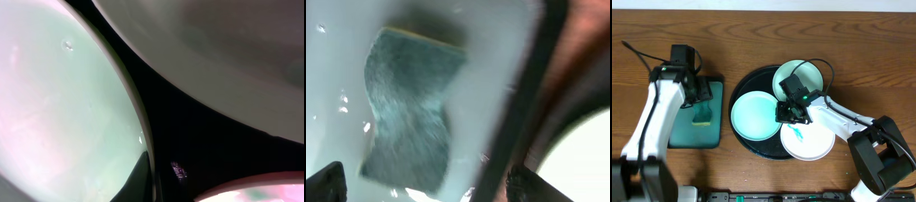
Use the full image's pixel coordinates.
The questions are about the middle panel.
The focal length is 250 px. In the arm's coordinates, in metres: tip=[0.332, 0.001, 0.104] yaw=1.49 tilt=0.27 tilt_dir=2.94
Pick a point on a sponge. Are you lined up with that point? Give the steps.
Sponge: pixel (409, 117)
Spot straight below the gripper: (420, 111)
Gap right in the image ≈ -0.009 m
Gap up in the image ≈ -0.005 m
Image right, in the arm's axes = (cos(yaw), sin(yaw)) = (cos(1.49), sin(1.49)) = (0.081, 0.997)
Image up, in the arm's axes = (-sin(yaw), cos(yaw)) = (-0.997, 0.081)
Move = gap right × image right + gap up × image up = -0.009 × (0.081, 0.997) + (-0.005) × (-0.997, 0.081) = (0.004, -0.009) m
New position = tip + move = (0.332, 0.001) + (0.004, -0.009) = (0.336, -0.008) m
Length of the move = √(0.004² + (-0.009)²) = 0.010 m
Lined up (within 0.02 m)? 0.010 < 0.02, so yes
